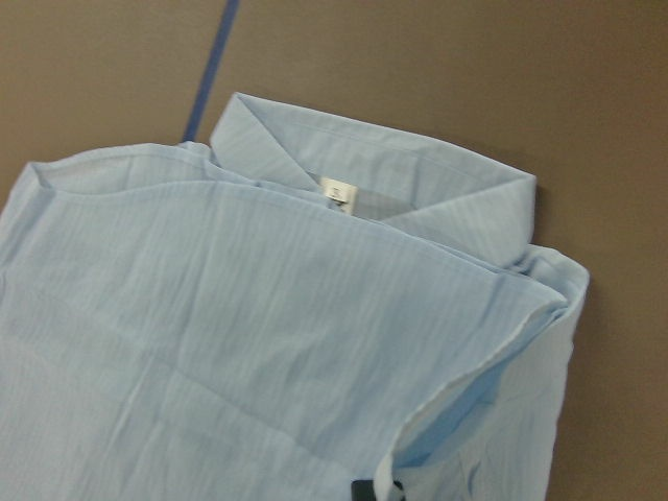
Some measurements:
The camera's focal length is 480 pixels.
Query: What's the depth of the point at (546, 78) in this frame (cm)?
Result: Around 27.7 centimeters.
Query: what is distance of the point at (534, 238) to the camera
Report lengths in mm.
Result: Depth: 278 millimeters.
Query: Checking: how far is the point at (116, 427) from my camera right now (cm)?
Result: About 36.0 centimeters.
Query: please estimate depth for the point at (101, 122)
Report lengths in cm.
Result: Looks like 36.7 centimeters.
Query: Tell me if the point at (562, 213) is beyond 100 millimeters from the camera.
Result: Yep
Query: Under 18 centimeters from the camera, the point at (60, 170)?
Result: Nope
